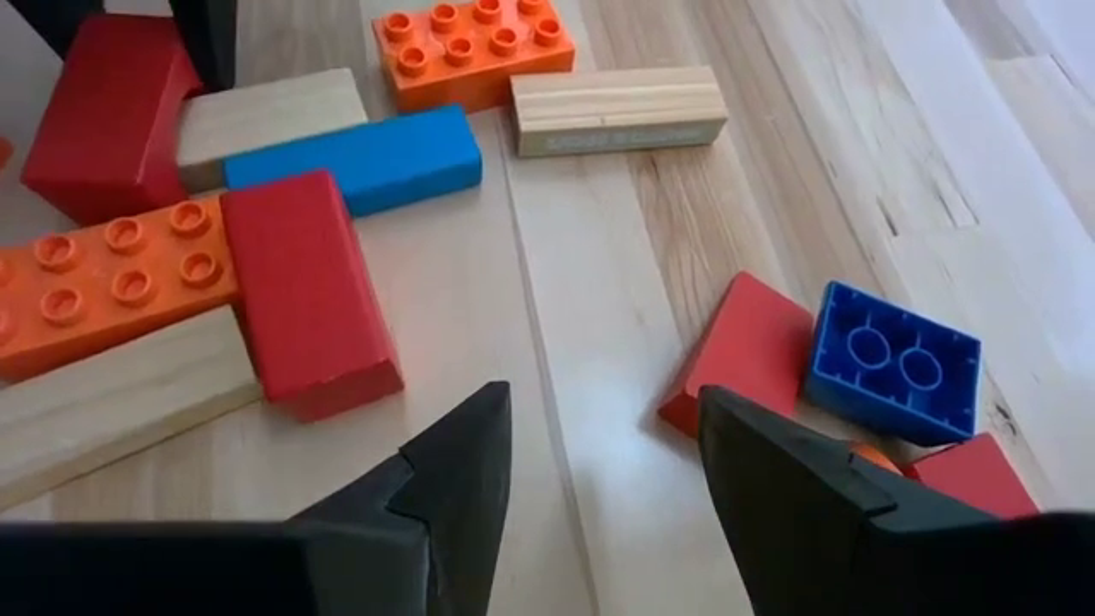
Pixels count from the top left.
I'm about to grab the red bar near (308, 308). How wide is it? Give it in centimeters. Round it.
3 centimeters
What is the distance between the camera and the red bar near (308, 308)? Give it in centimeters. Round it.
14 centimeters
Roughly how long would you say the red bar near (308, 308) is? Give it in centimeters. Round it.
6 centimeters
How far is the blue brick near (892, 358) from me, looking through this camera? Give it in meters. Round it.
0.16 meters
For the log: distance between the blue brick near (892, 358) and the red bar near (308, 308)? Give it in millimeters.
162 millimeters
